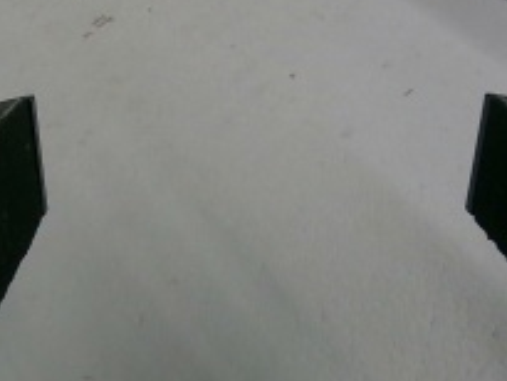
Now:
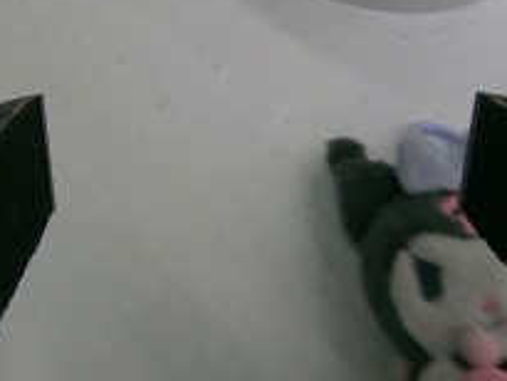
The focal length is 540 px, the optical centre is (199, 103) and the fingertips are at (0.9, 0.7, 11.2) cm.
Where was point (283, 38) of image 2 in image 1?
[488, 60]
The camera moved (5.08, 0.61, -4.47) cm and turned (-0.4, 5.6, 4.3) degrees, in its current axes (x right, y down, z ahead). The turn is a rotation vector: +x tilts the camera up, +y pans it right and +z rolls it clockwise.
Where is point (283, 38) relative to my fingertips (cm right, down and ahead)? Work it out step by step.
In image 1: (488, 60)
Lens distortion: small
Without the rotation = (488, 60) rotated by (0.4, -5.6, -4.3) degrees = (420, 40)
Shift in x = 420 - 283 = 137 px
Pixels from centre = 420 - 199 = 221 px
Depth = (focal length × move right - pixels from centre × move ahead) / shift = (540 × 5.08 - 221 × (-4.47)) / 137 = (2743.2 - (-987.87)) / 137 = 3731.07 / 137 = 27.2 cm
Right of the camera = (x - centre x) × depth / focal length = (283 - 199) × 27.2 / 540 = 4.2 cm
Down from the camera = (y - centre y) × depth / focal length = (38 - 103) × 27.2 / 540 = -3.3 cm
From the fingertips = (right, down, depth) - fingertips = (4.2, -3.3, 27.2) - (0.9, 0.7, 11.2) = (3.3, -4.0, 16.0) cm
Would the fingertips close on that exact spot? no
